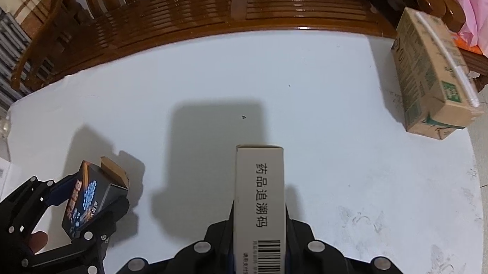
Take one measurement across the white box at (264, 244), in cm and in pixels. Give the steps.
Actual span ≈ 1.9 cm
Edges: (232, 244), (286, 244)
Span in the image = 286 - 232 = 54 px
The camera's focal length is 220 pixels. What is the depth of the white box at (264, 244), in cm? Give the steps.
Depth = focal length · actual span / span in the image = 220 · 1.9 / 54 = 7.7 cm
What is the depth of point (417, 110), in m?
0.17
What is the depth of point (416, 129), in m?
0.18
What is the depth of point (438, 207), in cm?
16.0
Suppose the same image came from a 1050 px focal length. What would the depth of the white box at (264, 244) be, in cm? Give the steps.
Depth = focal length · actual span / span in the image = 1050 · 1.9 / 54 = 36.9 cm
